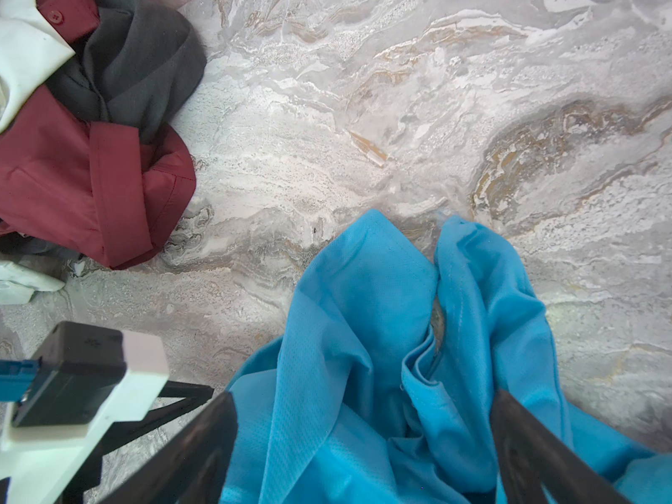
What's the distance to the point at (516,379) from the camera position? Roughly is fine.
14 centimeters
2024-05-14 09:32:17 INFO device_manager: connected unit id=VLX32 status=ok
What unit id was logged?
The id is VLX32.
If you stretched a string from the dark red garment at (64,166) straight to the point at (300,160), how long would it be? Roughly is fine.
21 centimeters
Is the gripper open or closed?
The gripper is open, with its two dark fingers spread apart.
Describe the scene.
A bright blue cloth lies crumpled between the dark fingers of a gripper on a grey and white marbled surface. At the upper left is a pile of dark red, dark grey and white fabric. Below that pile, at the left edge, is a black and white device with a blue part.
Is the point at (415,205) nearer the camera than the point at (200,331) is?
yes
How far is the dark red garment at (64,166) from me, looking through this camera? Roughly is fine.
28 centimeters
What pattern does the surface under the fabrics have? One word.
Marbled
